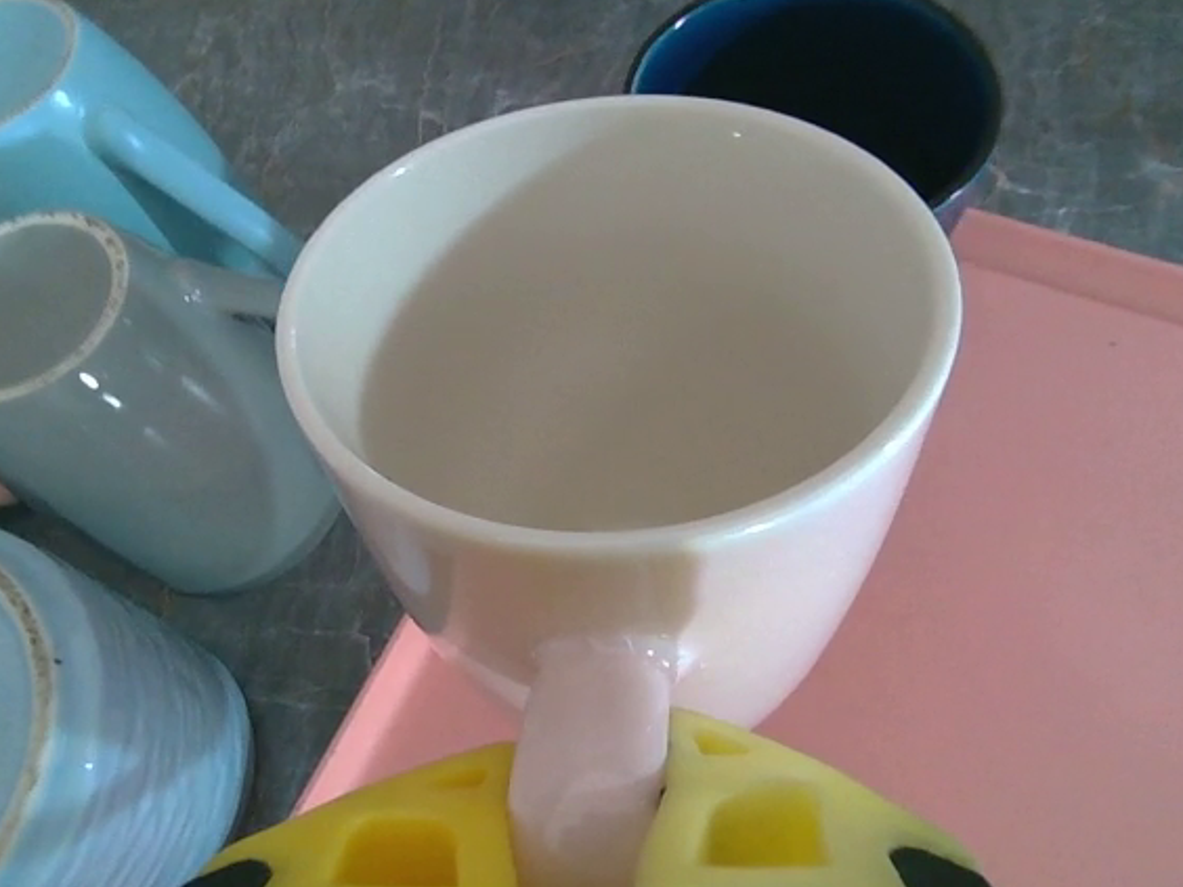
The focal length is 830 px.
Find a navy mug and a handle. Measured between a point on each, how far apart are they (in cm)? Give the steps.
Navy mug: at (858, 57), depth ≈ 22.5 cm
Handle: at (122, 137), depth ≈ 22.1 cm
Gap in the image plane ≈ 20.2 cm
Depth gap = 22.5 - 22.1 = 0.4 cm
Total distance = √(gap in the image plane² + depth gap²) = √(20.2² + 0.4²) = 20.2 cm
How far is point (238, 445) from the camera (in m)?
0.214
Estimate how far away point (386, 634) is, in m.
0.246
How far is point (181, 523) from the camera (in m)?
0.214
